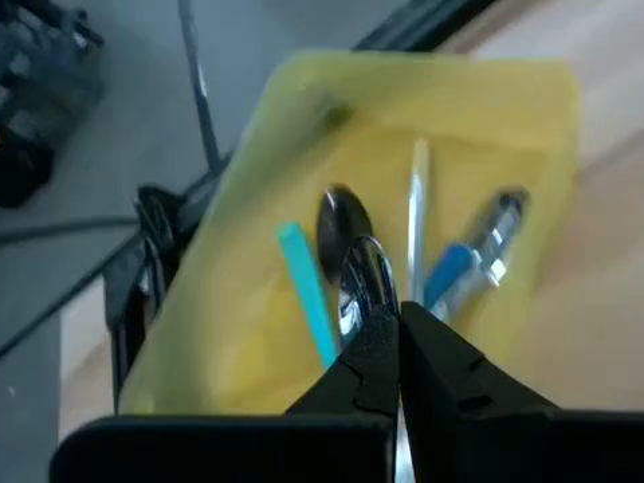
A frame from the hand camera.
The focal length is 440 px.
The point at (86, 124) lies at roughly 276.4 centimeters from the camera.
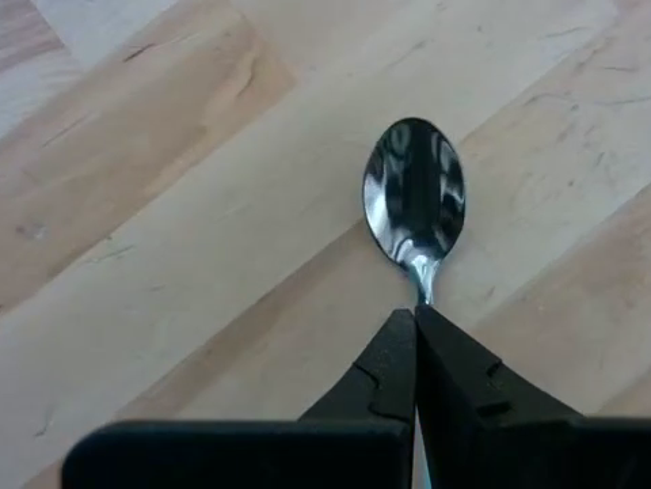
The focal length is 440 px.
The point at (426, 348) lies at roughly 8.2 centimeters from the camera.
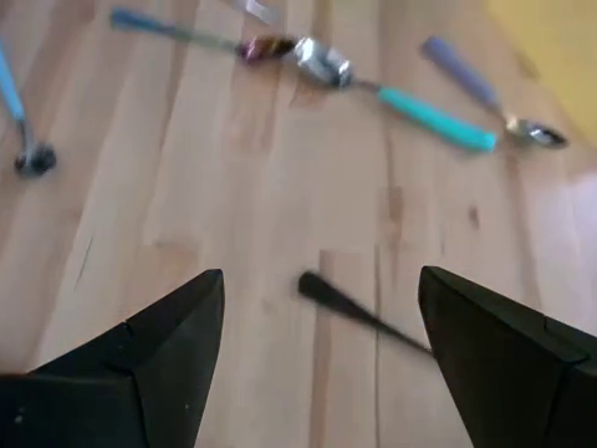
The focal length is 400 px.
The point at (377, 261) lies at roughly 31.1 centimeters from the camera.
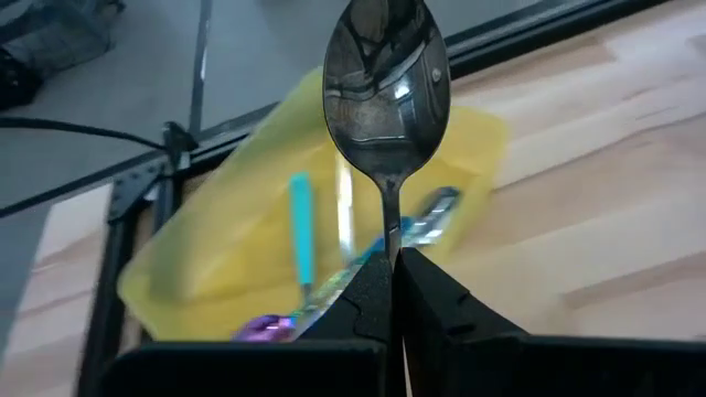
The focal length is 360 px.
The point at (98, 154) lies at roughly 188.5 centimeters from the camera.
